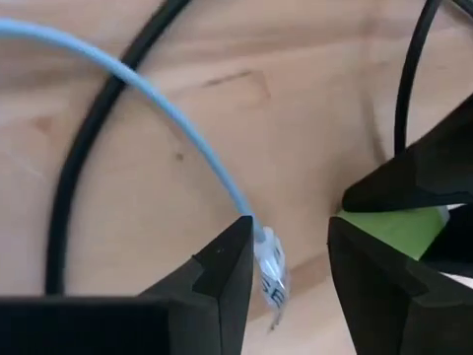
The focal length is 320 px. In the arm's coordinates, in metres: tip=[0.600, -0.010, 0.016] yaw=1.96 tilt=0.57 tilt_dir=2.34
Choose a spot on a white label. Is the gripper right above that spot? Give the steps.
White label: at (271, 281)
Spot straight below the gripper: (262, 216)
Gap right in the image ≈ 0.004 m
Gap up in the image ≈ -0.029 m
Image right, in the arm's axes = (cos(yaw), sin(yaw)) = (cos(1.96), sin(1.96)) = (-0.379, 0.925)
Image up, in the arm's axes = (-sin(yaw), cos(yaw)) = (-0.925, -0.379)
Move = gap right · image right + gap up · image up = 0.004 · (-0.379, 0.925) + (-0.029) · (-0.925, -0.379) = (0.025, 0.015) m
Goal = tip + move = (0.600, -0.010) + (0.025, 0.015) = (0.625, 0.005) m
Length of the move = √(0.025² + 0.015²) = 0.029 m
Lined up (within 0.02 m)? 0.029 ≥ 0.02, so no
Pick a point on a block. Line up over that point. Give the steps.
Block: at (396, 229)
Spot straight below the gripper: (262, 216)
Gap right in the image ≈ 0.051 m
Gap up in the image ≈ -0.007 m
Image right, in the arm's axes = (cos(yaw), sin(yaw)) = (cos(1.96), sin(1.96)) = (-0.379, 0.925)
Image up, in the arm's axes = (-sin(yaw), cos(yaw)) = (-0.925, -0.379)
Move = gap right · image right + gap up · image up = 0.051 · (-0.379, 0.925) + (-0.007) · (-0.925, -0.379) = (-0.013, 0.050) m
Goal = tip + move = (0.600, -0.010) + (-0.013, 0.050) = (0.587, 0.040) m
Length of the move = √((-0.013)² + 0.050²) = 0.052 m
Lined up to begin with (within 0.02 m)? 0.052 ≥ 0.02, so no
